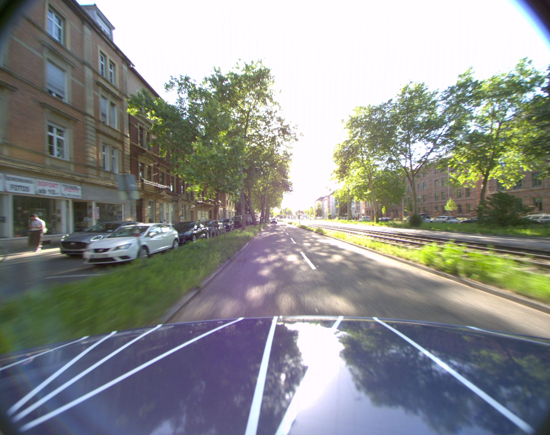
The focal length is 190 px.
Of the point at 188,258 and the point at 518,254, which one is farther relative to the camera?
the point at 518,254

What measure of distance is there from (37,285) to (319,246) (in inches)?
435

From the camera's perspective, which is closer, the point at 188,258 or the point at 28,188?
the point at 188,258

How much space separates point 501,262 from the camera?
7.45 m

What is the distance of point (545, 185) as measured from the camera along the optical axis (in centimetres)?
2847

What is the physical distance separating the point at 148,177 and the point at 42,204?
325 inches

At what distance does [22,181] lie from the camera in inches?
388

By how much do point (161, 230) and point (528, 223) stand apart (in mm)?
30587

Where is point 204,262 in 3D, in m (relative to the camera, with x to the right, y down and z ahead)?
(-2.19, 1.30, 5.88)

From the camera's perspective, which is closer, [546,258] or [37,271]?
[37,271]

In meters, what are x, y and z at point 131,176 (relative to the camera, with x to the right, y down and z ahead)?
(-13.19, -3.94, 17.61)

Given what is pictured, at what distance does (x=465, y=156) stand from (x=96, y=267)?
3279cm

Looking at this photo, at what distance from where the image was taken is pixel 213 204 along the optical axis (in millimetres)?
37687

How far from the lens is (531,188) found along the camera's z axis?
3006cm

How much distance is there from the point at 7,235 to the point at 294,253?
14.1m

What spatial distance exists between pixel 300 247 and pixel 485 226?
2206 cm

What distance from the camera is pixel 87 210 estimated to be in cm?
1706

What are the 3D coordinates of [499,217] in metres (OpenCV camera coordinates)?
(22.09, -0.18, 19.13)

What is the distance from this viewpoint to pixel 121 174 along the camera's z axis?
16.2m

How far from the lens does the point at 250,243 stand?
12.5 meters

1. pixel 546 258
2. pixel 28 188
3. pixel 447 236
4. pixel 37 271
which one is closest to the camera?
pixel 37 271

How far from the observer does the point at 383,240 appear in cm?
1365

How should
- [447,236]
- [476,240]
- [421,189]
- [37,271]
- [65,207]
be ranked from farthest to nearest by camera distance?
1. [421,189]
2. [447,236]
3. [476,240]
4. [65,207]
5. [37,271]
